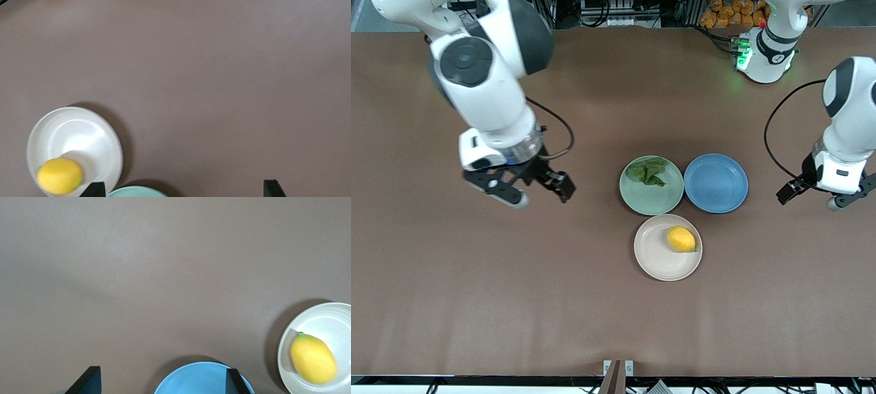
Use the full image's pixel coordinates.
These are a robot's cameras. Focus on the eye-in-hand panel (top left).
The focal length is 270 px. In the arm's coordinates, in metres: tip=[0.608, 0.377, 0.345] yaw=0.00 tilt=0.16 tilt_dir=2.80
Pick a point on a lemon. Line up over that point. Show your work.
Lemon: at (60, 175)
Where the gripper would land: (224, 107)
Offset right in the picture ≈ -0.289 m
Offset up in the picture ≈ -0.115 m
Picture right, in the arm's axes = (cos(yaw), sin(yaw)) = (cos(0.00), sin(0.00)) = (1.000, 0.000)
Picture up, in the arm's axes = (-sin(yaw), cos(yaw)) = (0.000, 1.000)
Move = offset right * picture right + offset up * picture up = -0.289 * (1.000, 0.000) + (-0.115) * (0.000, 1.000) = (-0.289, -0.115) m
New position = tip + move = (0.608, 0.377) + (-0.289, -0.115) = (0.319, 0.262) m
Length of the move = sqrt((-0.289)^2 + (-0.115)^2) = 0.311 m
Lined up already (within 0.02 m)? 0.311 >= 0.02, so no
